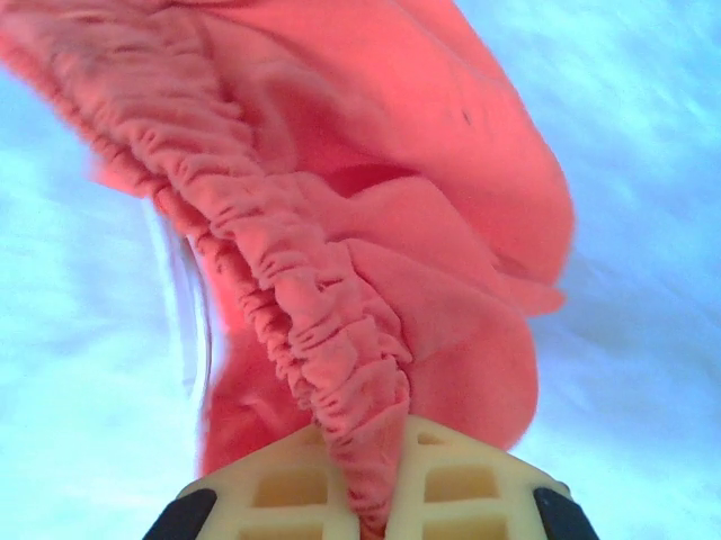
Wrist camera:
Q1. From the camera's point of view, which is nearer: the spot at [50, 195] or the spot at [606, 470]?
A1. the spot at [606, 470]

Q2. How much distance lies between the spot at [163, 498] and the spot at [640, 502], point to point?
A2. 24.5 cm

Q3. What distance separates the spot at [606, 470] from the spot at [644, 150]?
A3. 19.7 cm

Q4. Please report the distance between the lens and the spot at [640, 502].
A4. 21.6 cm

